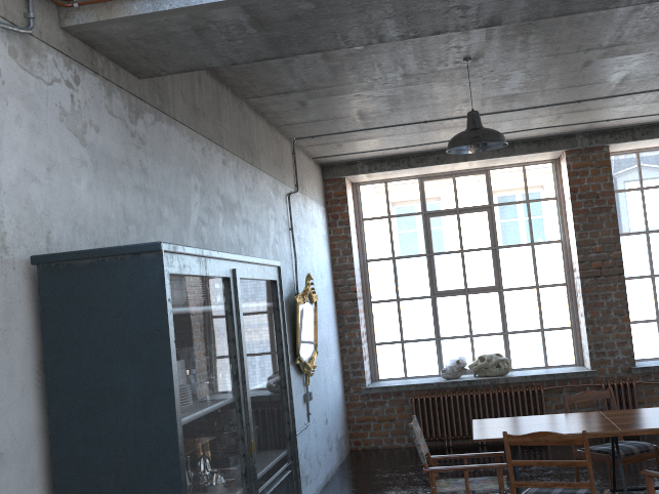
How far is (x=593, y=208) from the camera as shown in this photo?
12.0 meters

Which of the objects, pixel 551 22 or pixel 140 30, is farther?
pixel 551 22

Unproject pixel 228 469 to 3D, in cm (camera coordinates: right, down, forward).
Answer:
(-49, 107, 434)

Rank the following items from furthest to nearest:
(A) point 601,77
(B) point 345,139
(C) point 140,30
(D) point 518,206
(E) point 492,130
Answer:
(D) point 518,206 > (B) point 345,139 > (A) point 601,77 > (E) point 492,130 > (C) point 140,30

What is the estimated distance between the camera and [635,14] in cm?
683

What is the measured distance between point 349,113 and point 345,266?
11.8 feet

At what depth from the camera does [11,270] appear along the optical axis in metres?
3.59

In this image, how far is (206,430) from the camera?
4064 millimetres

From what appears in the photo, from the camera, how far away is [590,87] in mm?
9241

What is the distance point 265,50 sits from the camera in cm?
506

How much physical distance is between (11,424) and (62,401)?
24 centimetres

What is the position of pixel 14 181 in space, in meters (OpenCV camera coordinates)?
(-1.30, -0.27, 3.69)

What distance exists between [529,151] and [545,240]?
1450mm

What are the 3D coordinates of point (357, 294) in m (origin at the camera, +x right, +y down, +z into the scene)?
(0.37, 0.65, 12.42)

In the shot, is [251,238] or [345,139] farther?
[345,139]

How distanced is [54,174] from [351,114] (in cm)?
554

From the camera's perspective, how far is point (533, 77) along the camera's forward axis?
8.52 metres

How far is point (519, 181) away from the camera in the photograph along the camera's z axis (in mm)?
12940

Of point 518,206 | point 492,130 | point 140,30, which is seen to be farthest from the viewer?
point 518,206

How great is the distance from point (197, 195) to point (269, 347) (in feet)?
4.57

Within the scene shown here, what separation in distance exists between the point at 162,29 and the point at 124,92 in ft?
2.35

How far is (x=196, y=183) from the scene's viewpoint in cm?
633

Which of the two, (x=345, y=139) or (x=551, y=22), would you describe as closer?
(x=551, y=22)
